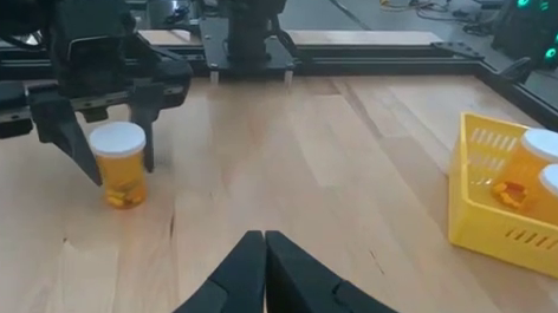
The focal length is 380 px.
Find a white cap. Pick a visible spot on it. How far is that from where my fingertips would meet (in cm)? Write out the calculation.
Where the fingertips would meet: at (263, 252), depth ≈ 10.9 cm
White cap: at (116, 138), depth ≈ 30.7 cm
Ahead = object depth − fingertip depth = 30.7 − 10.9 = 19.8 cm
Right of the fingertips ≈ -10.0 cm
Down from the fingertips ≈ -5.9 cm
Straight-line distance = √(ahead² + right² + down²) = √(19.8² + (-10.0)² + (-5.9)²) = 23.0 cm
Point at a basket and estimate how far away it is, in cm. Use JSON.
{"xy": [557, 250], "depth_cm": 28.1}
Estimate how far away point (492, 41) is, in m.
3.246
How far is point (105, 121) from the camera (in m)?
0.440
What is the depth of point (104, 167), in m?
0.309
